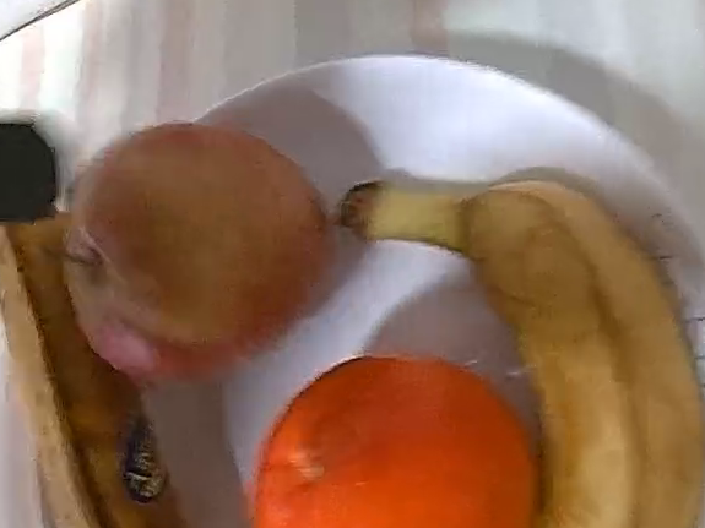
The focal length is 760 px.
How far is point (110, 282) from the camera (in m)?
0.160
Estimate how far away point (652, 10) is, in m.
0.183
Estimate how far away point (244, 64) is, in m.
0.233
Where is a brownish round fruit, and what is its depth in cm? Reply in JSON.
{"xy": [200, 244], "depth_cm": 15.6}
